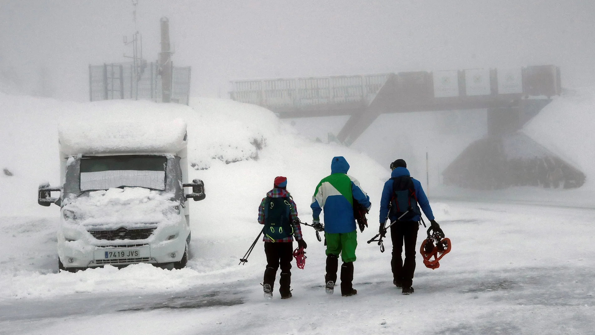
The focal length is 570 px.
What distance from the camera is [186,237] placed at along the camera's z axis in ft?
33.1

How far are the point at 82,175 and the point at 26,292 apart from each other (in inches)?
111

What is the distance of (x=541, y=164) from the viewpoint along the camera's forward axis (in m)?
33.1

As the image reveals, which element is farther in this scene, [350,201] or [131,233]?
[131,233]

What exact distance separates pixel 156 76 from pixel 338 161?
25471mm

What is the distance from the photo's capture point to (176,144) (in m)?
10.8

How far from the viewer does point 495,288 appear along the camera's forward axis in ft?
21.7

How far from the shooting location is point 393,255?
7.25 metres

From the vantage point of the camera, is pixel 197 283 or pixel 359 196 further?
pixel 197 283

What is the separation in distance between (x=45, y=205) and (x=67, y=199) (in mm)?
632

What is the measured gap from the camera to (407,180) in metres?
7.18

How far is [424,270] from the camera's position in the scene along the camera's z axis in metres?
8.71

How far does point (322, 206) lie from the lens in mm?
7227

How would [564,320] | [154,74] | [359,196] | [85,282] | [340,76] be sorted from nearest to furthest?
[564,320] < [359,196] < [85,282] < [154,74] < [340,76]

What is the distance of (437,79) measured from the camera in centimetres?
3825

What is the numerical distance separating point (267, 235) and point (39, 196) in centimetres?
521

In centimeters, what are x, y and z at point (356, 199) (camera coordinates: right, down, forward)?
(74, 40, 711)

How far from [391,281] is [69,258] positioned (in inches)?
200

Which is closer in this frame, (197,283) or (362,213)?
(362,213)

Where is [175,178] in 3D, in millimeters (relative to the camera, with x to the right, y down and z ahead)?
(-2259, 198, 10562)

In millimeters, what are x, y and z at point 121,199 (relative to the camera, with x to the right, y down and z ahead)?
(-2973, 539, 9602)

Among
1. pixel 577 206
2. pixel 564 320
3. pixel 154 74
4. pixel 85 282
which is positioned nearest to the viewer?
pixel 564 320

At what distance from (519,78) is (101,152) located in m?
34.2
